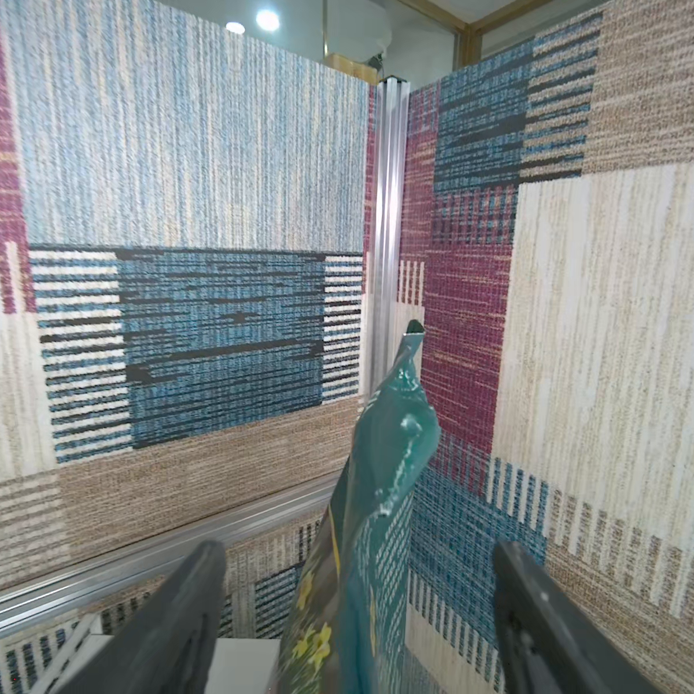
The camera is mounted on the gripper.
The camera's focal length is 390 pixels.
The arm's lateral step to align the jaws with the teal bag at pixel 386,480 is 0.8 centimeters to the right.
The camera's distance to the teal bag at pixel 386,480 comes out to 12.1 centimeters.
